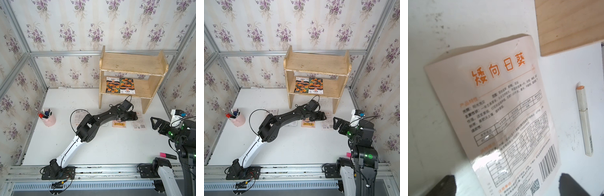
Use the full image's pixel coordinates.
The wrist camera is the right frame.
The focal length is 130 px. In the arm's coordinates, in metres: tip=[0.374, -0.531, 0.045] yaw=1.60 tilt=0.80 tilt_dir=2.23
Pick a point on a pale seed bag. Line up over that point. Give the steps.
Pale seed bag: pixel (506, 112)
Where the gripper would land: (487, 165)
Error right in the picture ≈ 0.021 m
Error up in the picture ≈ 0.043 m
Picture right, in the arm's axes = (cos(yaw), sin(yaw)) = (cos(1.60), sin(1.60)) = (-0.029, 1.000)
Picture up, in the arm's axes = (-sin(yaw), cos(yaw)) = (-1.000, -0.029)
Move = error right × picture right + error up × picture up = 0.021 × (-0.029, 1.000) + 0.043 × (-1.000, -0.029) = (-0.044, 0.020) m
Target = tip + move = (0.374, -0.531) + (-0.044, 0.020) = (0.330, -0.511) m
Distance to move = √((-0.044)² + 0.020²) = 0.048 m
Lined up before moving (within 0.02 m)? 0.048 ≥ 0.02, so no
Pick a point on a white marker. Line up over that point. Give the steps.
White marker: pixel (585, 122)
Where the gripper would land: (487, 165)
Error right in the picture ≈ 0.191 m
Error up in the picture ≈ 0.019 m
Picture right, in the arm's axes = (cos(yaw), sin(yaw)) = (cos(1.60), sin(1.60)) = (-0.029, 1.000)
Picture up, in the arm's axes = (-sin(yaw), cos(yaw)) = (-1.000, -0.029)
Move = error right × picture right + error up × picture up = 0.191 × (-0.029, 1.000) + 0.019 × (-1.000, -0.029) = (-0.025, 0.190) m
Target = tip + move = (0.374, -0.531) + (-0.025, 0.190) = (0.349, -0.341) m
Distance to move = √((-0.025)² + 0.190²) = 0.192 m
Lined up before moving (within 0.02 m)? 0.192 ≥ 0.02, so no
